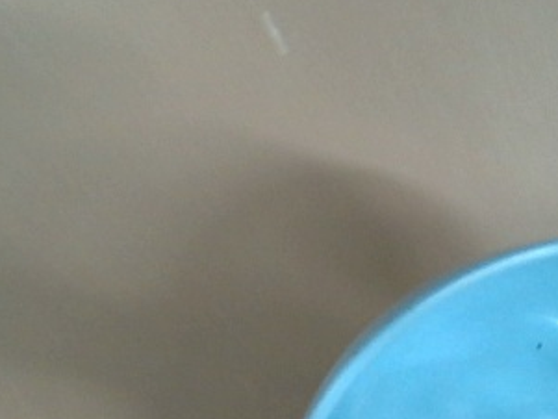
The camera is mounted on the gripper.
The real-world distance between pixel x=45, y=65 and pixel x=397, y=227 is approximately 129mm.
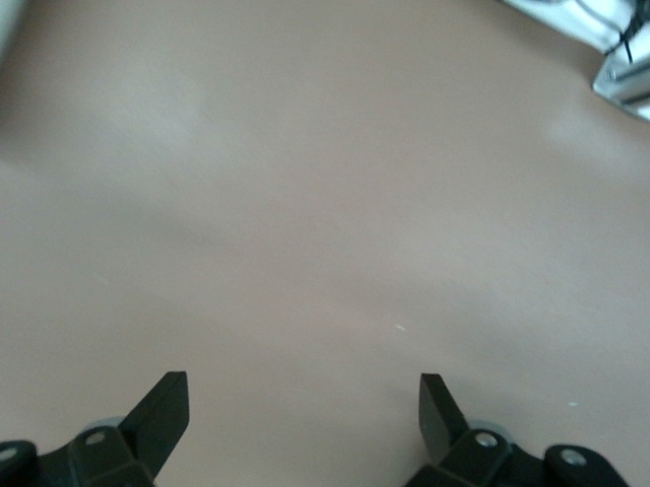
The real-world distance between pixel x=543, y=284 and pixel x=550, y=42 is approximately 272mm.
